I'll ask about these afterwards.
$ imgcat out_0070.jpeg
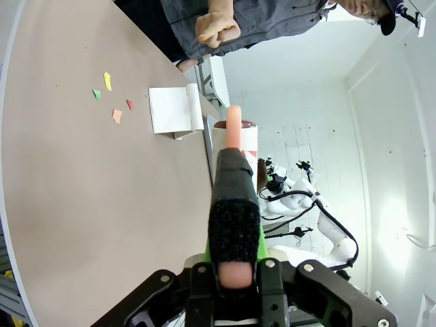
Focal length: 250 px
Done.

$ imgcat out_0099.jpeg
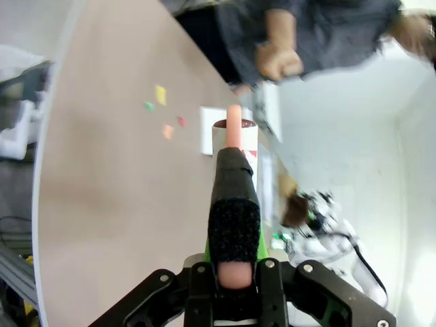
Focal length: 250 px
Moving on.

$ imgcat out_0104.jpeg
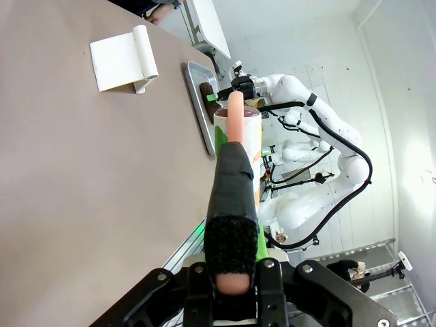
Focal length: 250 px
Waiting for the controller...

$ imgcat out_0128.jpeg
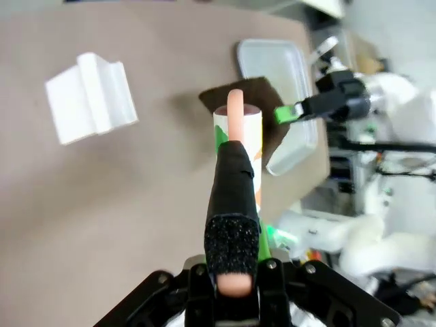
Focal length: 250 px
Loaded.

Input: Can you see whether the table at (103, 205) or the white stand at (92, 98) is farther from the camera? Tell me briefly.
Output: I'd go with the table.
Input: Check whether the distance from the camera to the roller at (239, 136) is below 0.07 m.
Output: No
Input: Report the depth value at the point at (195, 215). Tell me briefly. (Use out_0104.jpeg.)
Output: Roughly 0.65 m from the viewpoint.
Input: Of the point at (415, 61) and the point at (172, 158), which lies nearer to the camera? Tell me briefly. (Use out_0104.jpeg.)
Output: The point at (172, 158) sits closer.
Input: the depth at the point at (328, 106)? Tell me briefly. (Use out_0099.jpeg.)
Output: Maybe 3.52 m.
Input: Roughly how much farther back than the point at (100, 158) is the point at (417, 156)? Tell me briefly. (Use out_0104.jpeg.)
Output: by 2.01 m
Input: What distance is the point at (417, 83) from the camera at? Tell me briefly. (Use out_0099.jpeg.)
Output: 2.40 m or so.
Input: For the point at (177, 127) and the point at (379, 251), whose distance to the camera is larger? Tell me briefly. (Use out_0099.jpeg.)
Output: The point at (379, 251) is the more distant one.
